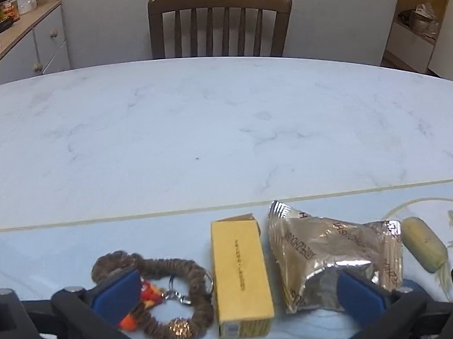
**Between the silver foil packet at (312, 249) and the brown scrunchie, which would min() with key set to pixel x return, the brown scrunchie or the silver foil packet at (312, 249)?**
The brown scrunchie

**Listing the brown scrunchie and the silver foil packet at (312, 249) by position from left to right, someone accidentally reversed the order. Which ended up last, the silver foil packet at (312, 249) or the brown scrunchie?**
The brown scrunchie

